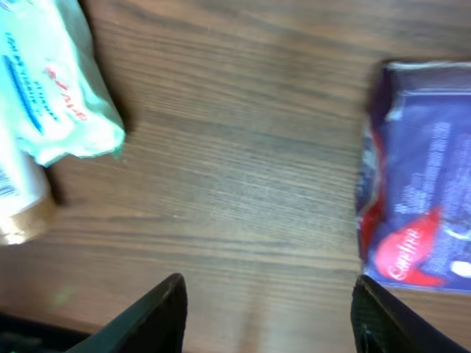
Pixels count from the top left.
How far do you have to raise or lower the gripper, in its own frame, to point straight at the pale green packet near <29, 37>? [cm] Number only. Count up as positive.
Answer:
+6.8
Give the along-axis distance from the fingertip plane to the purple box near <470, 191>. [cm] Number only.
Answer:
6.3
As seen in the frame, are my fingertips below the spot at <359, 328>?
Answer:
no
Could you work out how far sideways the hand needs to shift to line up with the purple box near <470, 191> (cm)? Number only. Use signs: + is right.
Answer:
+9.6
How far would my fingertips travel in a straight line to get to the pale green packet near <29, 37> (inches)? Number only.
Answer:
7.5
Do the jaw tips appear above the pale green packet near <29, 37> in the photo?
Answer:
no
